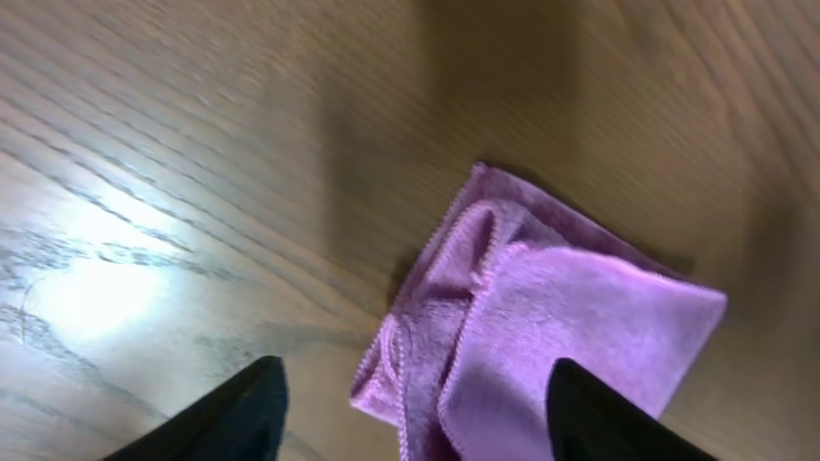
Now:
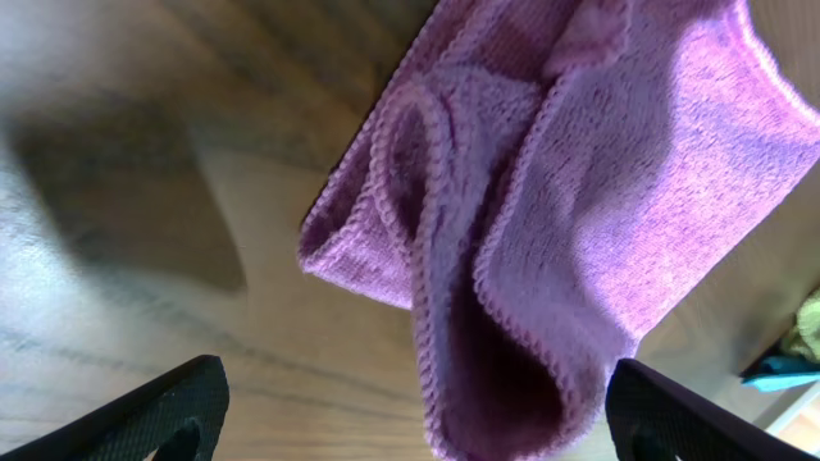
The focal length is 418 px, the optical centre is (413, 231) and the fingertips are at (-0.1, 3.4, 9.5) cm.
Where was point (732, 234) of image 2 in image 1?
[655, 377]
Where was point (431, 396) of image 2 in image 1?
out of view
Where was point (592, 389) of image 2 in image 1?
out of view
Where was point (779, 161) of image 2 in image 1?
[678, 323]
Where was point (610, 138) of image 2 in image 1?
[520, 322]
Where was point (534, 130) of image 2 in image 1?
[465, 326]
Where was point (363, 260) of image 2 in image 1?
[384, 400]
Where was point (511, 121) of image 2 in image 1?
[454, 321]
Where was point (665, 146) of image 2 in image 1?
[564, 324]
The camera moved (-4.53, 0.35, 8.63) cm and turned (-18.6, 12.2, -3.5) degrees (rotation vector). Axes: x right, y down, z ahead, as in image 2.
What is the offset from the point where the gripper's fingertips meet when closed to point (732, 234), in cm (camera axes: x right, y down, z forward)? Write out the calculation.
Same point in image 1: (655, 377)
Lens distortion: small
With the camera's turn undone = (655, 377) rotated by (18.6, -12.2, 3.5) degrees = (534, 239)
Shift in x = 534 - 732 = -198 px
Pixels from centre = 534 - 413 = 121 px
Depth = (focal length * move right - pixels from centre * move ahead) / shift = (418 * (-4.53) - 121 * 8.63) / (-198) = (-1893.54 - 1044.23) / (-198) = -2937.77 / (-198) = 14.8 cm
Right of the camera ≈ 11.5 cm
Down from the camera ≈ 0.1 cm
From the fingertips = (right, down, depth) - fingertips = (11.5, 0.1, 14.8) - (-0.1, 3.4, 9.5) = (11.6, -3.3, 5.3) cm
Would closing now pinch that exact spot? no
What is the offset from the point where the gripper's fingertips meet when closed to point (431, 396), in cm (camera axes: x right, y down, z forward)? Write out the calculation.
Same point in image 1: out of view, so can't triangulate
Estimated depth ≈ 8.4 cm
Right of the camera = (x - centre x) * depth / focal length = (431 - 413) * 8.4 / 418 = 0.4 cm
Down from the camera = (y - centre y) * depth / focal length = (396 - 231) * 8.4 / 418 = 3.3 cm
From the fingertips = (right, down, depth) - fingertips = (0.4, 3.3, 8.4) - (-0.1, 3.4, 9.5) = (0.5, -0.1, -1.1) cm
Would closing now pinch that exact spot? yes
